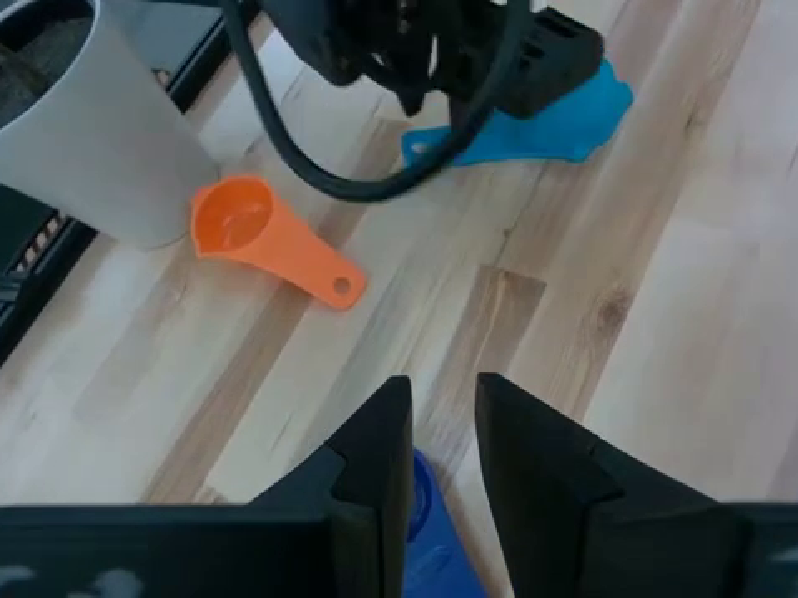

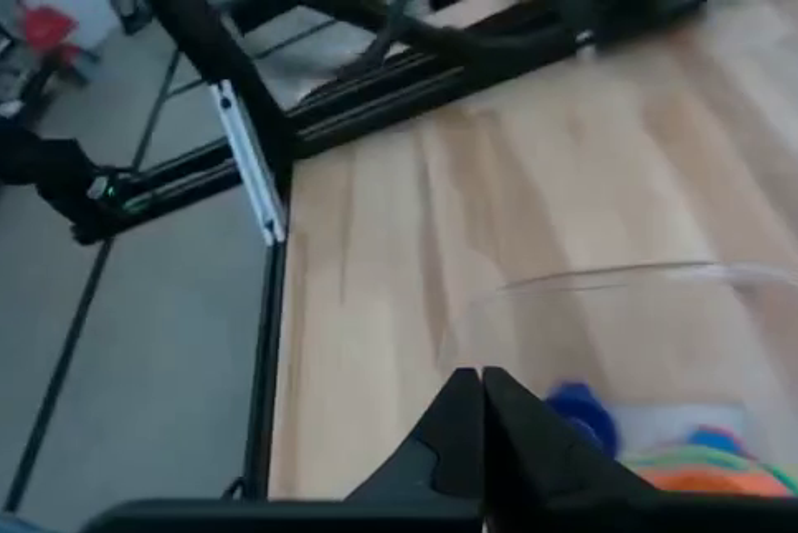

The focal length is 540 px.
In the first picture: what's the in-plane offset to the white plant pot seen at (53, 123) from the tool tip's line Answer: 0.200 meters left / 0.049 meters up.
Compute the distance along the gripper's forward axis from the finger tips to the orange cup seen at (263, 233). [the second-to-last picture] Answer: Around 0.240 meters.
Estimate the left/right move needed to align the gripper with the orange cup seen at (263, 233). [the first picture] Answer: 0.093 meters left.
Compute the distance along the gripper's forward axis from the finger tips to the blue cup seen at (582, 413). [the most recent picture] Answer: Around 0.156 meters.
